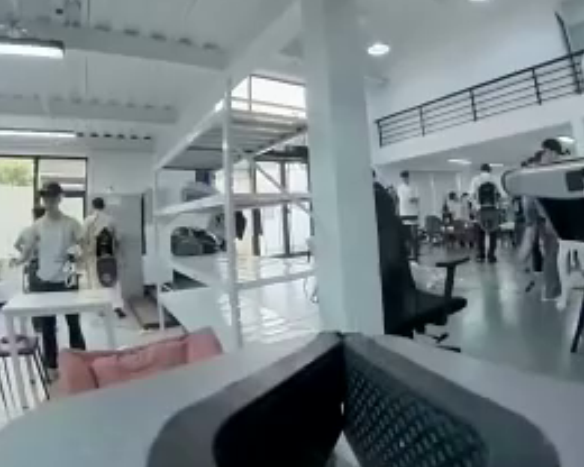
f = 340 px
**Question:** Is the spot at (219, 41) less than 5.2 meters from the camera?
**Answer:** Yep

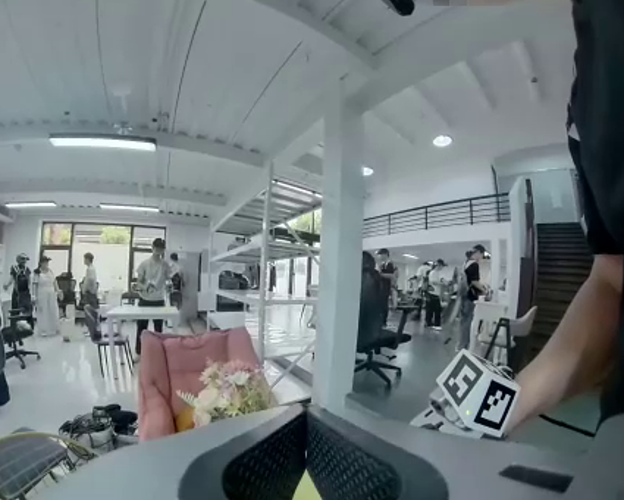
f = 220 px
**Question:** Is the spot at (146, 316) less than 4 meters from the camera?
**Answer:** Yep

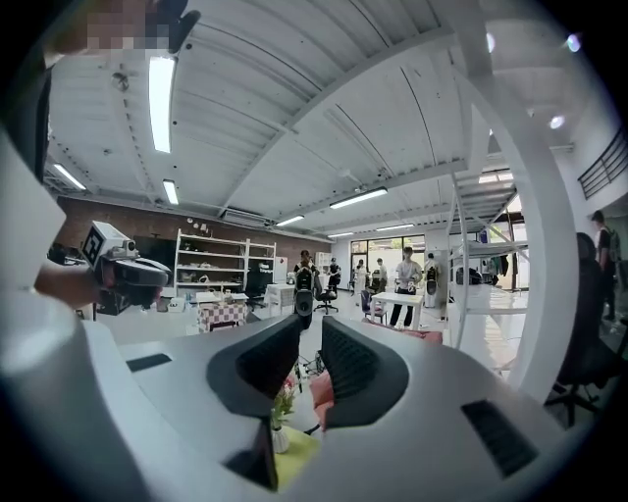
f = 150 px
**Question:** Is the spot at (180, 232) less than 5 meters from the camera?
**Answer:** Yep

